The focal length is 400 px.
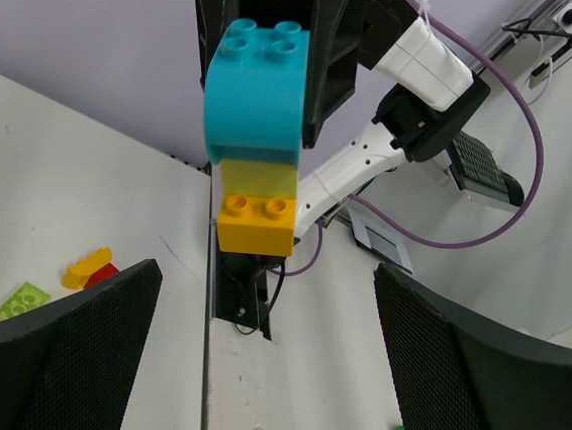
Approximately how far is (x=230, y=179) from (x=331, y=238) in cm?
84.7

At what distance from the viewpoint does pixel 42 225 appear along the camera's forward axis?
51.0cm

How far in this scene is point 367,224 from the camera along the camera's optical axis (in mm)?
1127

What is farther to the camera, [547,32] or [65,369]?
[547,32]

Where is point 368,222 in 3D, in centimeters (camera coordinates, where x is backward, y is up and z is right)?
(-113.8, -2.1, 23.6)

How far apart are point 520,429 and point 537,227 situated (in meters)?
1.28

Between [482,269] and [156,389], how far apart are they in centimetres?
111.3

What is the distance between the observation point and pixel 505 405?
0.06m

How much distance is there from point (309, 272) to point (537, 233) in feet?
2.47

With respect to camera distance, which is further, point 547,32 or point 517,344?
point 547,32

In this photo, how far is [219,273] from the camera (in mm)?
639

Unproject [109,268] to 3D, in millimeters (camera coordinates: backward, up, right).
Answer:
(-500, -69, -226)

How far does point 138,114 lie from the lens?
0.75m

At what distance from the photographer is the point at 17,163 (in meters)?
0.55

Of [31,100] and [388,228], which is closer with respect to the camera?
[31,100]

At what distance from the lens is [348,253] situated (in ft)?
3.28

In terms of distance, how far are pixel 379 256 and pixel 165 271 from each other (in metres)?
0.67

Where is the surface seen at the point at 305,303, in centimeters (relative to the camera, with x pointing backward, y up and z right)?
(-76.2, -17.0, 3.8)

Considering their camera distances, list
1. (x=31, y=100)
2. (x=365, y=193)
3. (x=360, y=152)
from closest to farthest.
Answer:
(x=360, y=152), (x=31, y=100), (x=365, y=193)

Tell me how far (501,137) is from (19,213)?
1002mm

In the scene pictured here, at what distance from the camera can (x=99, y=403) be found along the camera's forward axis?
0.10 meters

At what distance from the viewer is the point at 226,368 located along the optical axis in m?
0.54

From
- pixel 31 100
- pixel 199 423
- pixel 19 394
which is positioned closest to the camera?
pixel 19 394
